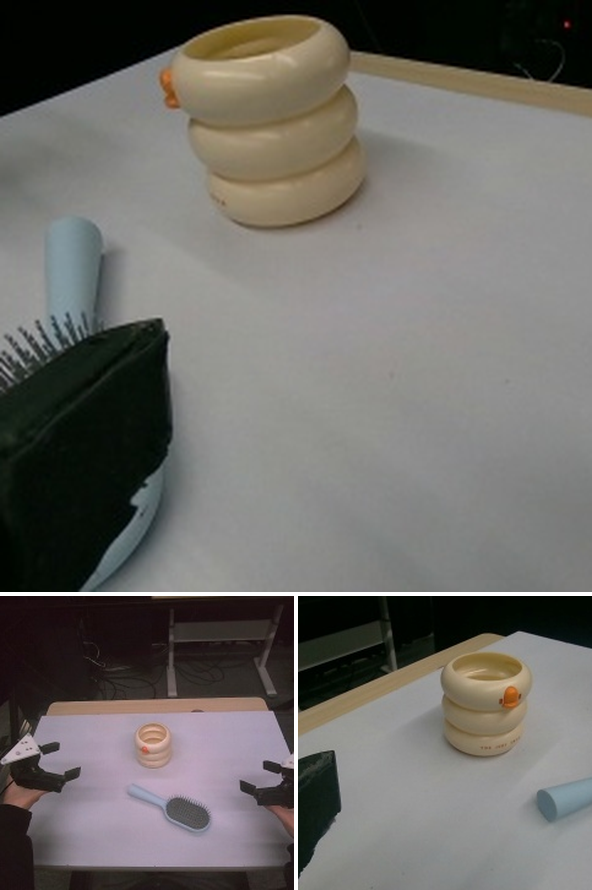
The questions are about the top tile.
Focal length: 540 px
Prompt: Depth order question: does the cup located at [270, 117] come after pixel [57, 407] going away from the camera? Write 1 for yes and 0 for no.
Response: 1

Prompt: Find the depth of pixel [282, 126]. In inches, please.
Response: It's roughly 11.4 in from the lens.

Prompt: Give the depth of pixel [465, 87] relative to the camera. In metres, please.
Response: It's about 0.494 m away.

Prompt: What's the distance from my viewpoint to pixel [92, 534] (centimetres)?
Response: It's roughly 7.2 cm from the lens.

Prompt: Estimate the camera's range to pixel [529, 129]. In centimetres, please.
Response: The depth is 36.5 cm.

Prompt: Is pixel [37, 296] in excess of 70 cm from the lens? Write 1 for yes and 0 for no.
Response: 0

